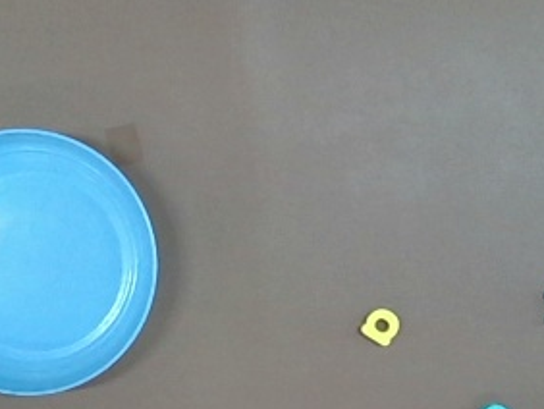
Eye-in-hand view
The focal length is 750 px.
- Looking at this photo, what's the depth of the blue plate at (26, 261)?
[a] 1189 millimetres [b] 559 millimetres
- b
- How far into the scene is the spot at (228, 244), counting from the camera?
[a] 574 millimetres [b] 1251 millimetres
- a
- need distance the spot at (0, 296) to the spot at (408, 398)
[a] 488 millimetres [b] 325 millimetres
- b
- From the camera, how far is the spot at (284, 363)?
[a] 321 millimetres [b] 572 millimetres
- b
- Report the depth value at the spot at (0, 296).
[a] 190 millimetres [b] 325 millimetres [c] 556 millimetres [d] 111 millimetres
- c
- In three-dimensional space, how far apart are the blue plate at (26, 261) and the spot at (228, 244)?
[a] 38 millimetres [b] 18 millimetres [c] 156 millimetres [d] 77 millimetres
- c
